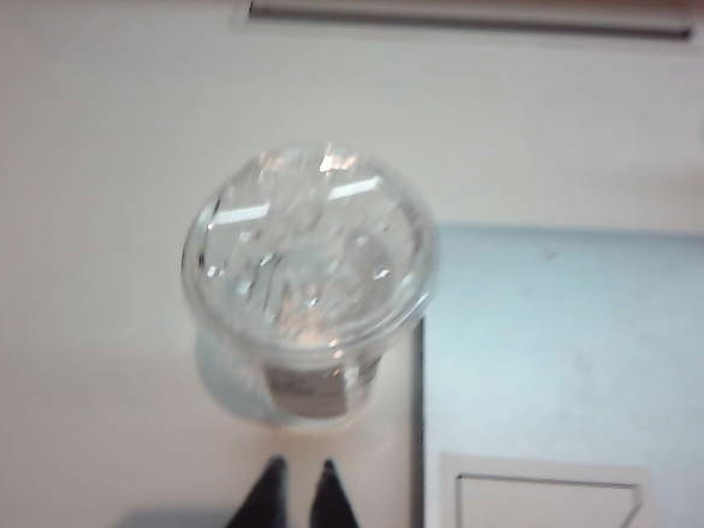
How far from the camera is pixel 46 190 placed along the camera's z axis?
0.345m

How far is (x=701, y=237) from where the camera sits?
0.298 m

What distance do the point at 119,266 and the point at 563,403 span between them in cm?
24.8

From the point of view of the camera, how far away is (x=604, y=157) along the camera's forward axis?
35.9cm

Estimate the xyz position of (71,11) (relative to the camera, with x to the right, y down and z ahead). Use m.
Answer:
(-0.231, -0.209, 0.449)

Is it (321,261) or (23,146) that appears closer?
(321,261)

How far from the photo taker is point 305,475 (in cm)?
8.9

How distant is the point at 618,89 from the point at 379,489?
33.0cm

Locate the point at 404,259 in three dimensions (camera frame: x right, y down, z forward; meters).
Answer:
(0.018, -0.001, 0.187)

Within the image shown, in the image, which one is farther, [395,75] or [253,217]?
[395,75]

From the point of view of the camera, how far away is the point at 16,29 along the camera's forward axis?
43.7 centimetres

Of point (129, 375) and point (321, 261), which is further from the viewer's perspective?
point (129, 375)

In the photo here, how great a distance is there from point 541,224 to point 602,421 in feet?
0.364

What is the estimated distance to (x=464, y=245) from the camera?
0.296m

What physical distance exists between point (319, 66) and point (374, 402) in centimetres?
26.4

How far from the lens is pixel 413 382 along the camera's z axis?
27.4 centimetres

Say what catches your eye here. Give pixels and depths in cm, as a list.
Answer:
- laptop (572,346): 26.3 cm
- bench (74,155): 36.2 cm

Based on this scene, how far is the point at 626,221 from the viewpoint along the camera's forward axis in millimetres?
330
